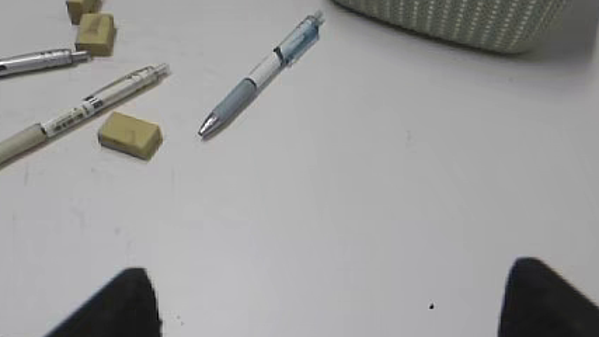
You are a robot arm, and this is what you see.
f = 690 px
How far do I need to slide sideways to line up with the eraser near (131,135)? Tell me briefly.
11.9 cm to the left, more or less.
Looking at the gripper, is the pen near (146,77) off to its left or its right? Tell me briefly.
The pen near (146,77)? left.
Along the approach direction, how far must the gripper still advance to reach the eraser near (131,135)? Tell me briefly.
About 29.8 cm, forward only.
